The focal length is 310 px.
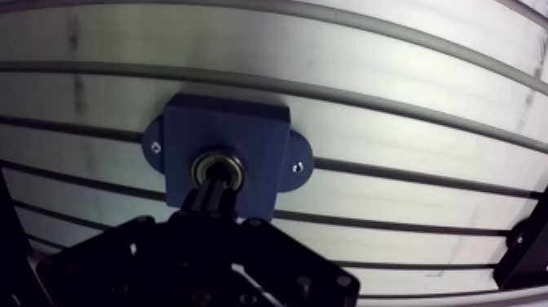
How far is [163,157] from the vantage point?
0.208 metres

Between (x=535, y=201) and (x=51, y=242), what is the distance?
20.47 inches

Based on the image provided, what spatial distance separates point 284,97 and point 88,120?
0.146 m

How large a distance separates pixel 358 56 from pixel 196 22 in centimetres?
10.1

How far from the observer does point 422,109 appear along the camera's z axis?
200mm

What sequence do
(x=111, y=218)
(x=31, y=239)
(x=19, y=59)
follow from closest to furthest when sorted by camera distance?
(x=19, y=59), (x=111, y=218), (x=31, y=239)

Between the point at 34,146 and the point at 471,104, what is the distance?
14.02 inches

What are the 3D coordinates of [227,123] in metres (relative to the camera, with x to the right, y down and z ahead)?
(-0.025, -0.022, 0.180)

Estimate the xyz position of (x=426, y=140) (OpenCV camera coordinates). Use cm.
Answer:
(11.3, -1.5, 20.6)

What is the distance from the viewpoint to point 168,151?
0.188m

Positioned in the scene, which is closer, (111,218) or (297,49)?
(297,49)

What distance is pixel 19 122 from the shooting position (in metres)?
0.210

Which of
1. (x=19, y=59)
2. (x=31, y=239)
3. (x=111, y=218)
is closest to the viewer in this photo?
(x=19, y=59)

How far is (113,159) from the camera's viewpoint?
0.728 ft

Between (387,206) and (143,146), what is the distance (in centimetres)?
18.9

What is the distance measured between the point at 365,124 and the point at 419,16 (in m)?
0.081

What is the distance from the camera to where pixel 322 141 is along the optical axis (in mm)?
209

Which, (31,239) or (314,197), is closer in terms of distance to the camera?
(314,197)

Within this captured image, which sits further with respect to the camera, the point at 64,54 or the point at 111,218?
the point at 111,218

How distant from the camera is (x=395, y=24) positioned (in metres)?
0.173

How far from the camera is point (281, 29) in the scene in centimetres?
17.4

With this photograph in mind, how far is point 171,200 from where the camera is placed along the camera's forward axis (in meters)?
0.206

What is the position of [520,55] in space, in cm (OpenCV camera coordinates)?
(18.6, -7.9, 16.7)
